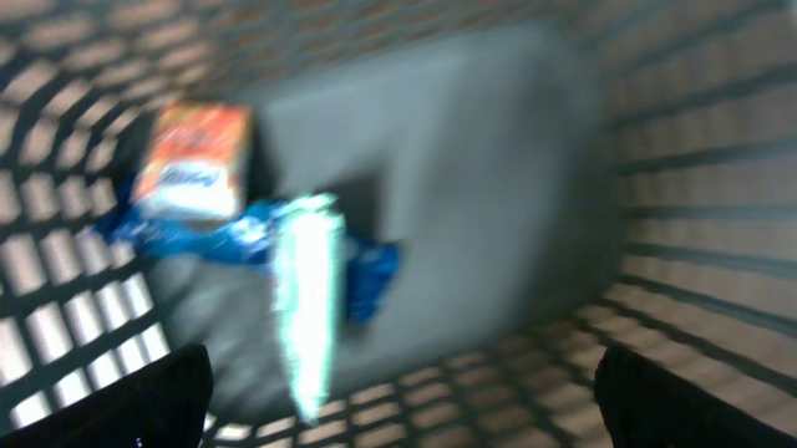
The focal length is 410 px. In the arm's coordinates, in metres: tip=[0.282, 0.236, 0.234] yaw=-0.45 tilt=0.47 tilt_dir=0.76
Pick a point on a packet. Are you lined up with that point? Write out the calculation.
Packet: pixel (189, 181)
Going straight down, the gripper lands at: (351, 266)
Gap right in the image ≈ -0.098 m
Gap up in the image ≈ 0.056 m
Image right, in the arm's axes = (cos(yaw), sin(yaw)) = (cos(-0.45), sin(-0.45)) = (0.900, -0.435)
Image up, in the arm's axes = (-sin(yaw), cos(yaw)) = (0.435, 0.900)
Move = gap right × image right + gap up × image up = -0.098 × (0.900, -0.435) + 0.056 × (0.435, 0.900) = (-0.064, 0.093) m
New position = tip + move = (0.282, 0.236) + (-0.064, 0.093) = (0.218, 0.329) m
Distance to move = √((-0.064)² + 0.093²) = 0.113 m
Lined up (within 0.02 m)? 0.113 ≥ 0.02, so no
